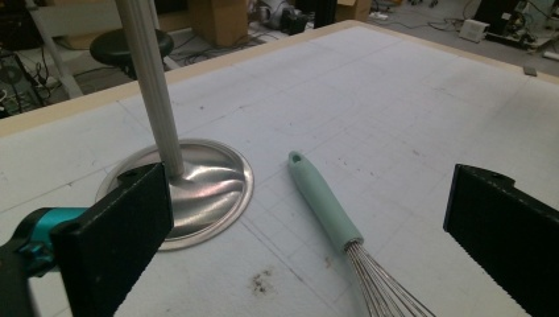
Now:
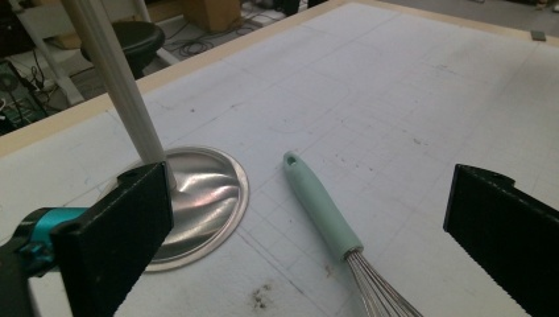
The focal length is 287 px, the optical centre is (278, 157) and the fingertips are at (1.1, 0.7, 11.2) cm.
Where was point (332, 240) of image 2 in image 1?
[333, 232]
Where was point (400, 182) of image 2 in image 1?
[399, 187]
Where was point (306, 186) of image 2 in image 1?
[310, 182]
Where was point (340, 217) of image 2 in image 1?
[342, 211]
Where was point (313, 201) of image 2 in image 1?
[316, 195]
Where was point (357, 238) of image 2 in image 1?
[358, 231]
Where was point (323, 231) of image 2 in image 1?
[325, 224]
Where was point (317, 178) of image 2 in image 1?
[320, 176]
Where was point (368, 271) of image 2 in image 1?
[368, 259]
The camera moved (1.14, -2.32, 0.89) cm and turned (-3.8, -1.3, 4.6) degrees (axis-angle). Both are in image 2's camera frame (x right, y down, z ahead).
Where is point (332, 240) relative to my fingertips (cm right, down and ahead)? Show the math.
In image 1: (333, 232)
Lens distortion: small
With the camera's turn undone = (333, 232) rotated by (3.8, 1.3, -4.6) degrees = (344, 207)
Disparity in y = 207 − 240 = -33 px
Pixels from centre = 207 − 157 = 50 px
Depth = (focal length × move down − pixels from centre × move ahead) / disparity = (287 × (-2.32) − 50 × 0.89) / (-33) = (-665.84 − 44.5) / (-33) = -710.34 / (-33) = 21.5 cm
Right of the camera = (x − centre x) × depth / focal length = (332 − 278) × 21.5 / 287 = 4.0 cm
Down from the camera = (y − centre y) × depth / focal length = (240 − 157) × 21.5 / 287 = 6.2 cm
From the fingertips = (right, down, depth) − fingertips = (4.0, 6.2, 21.5) − (1.1, 0.7, 11.2) = (2.9, 5.5, 10.3) cm
Would closing now pinch that exact spot? no
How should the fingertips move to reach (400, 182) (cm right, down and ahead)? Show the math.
In image 1: (399, 187)
Lens distortion: small
With the camera's turn undone = (399, 187) rotated by (3.8, 1.3, -4.6) degrees = (408, 158)
Disparity in y = 158 − 182 = -24 px
Pixels from centre = 158 − 157 = 1 px
Depth = (focal length × move down − pixels from centre × move ahead) / disparity = (287 × (-2.32) − 1 × 0.89) / (-24) = (-665.84 − 0.89) / (-24) = -666.73 / (-24) = 27.8 cm
Right of the camera = (x − centre x) × depth / focal length = (400 − 278) × 27.8 / 287 = 11.8 cm
Down from the camera = (y − centre y) × depth / focal length = (182 − 157) × 27.8 / 287 = 2.4 cm
From the fingertips = (right, down, depth) − fingertips = (11.8, 2.4, 27.8) − (1.1, 0.7, 11.2) = (10.7, 1.7, 16.6) cm
Would closing now pinch that exact spot? no
